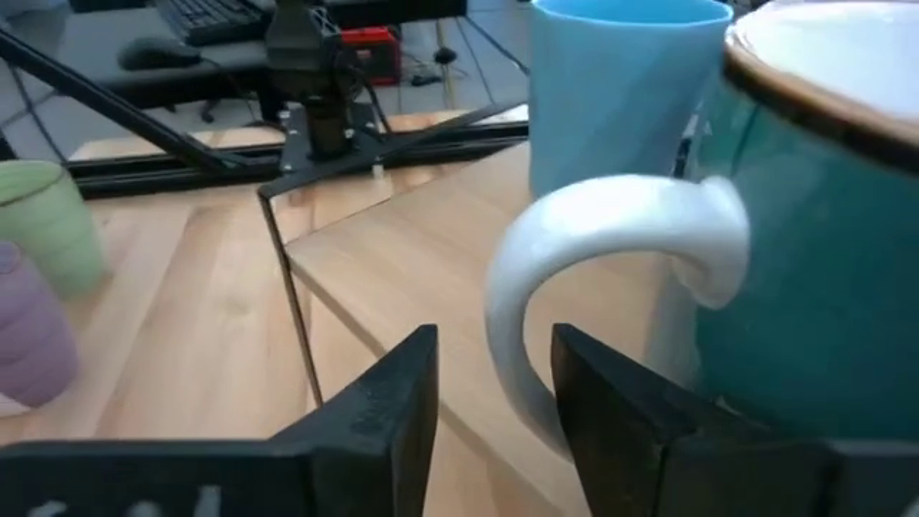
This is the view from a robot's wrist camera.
Which direction in the picture, left or right, would the green mug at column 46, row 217 travel if it were pushed directly toward the gripper?
Answer:
Right.
Which vertical edge of the frame is the closest one to the white handle, right or left?
Answer:
Right.
The white handle sits toward which compass direction, east or west, if this photo was taken with the camera level and looking north?
Answer:
East.
If the camera faces along -z, as in OpenGL, which would have the smaller z coordinate, the white handle or the green mug?
Answer:
The green mug.
I want a half-size crop that excludes the green mug. Which half do I discard, left or right?
Answer:
Left.
